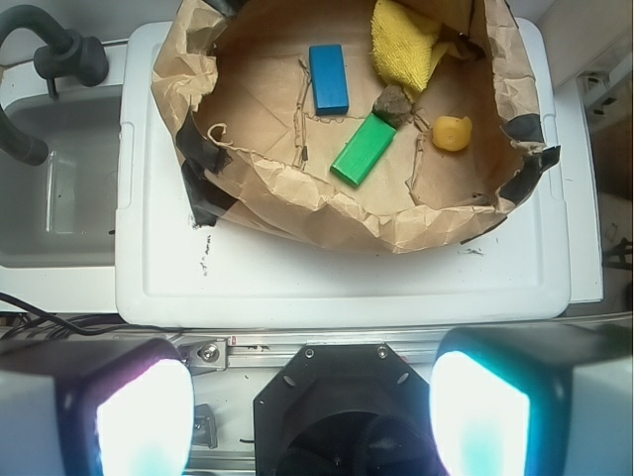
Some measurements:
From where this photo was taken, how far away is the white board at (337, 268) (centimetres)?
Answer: About 30.1 centimetres from the camera.
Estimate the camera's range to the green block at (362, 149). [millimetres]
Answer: Its depth is about 286 millimetres.
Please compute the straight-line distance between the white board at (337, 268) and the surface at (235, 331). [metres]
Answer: Around 0.112 metres.
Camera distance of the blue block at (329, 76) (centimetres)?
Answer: Its depth is about 29.1 centimetres.
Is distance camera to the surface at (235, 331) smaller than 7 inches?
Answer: No.
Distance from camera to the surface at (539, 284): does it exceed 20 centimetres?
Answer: Yes.
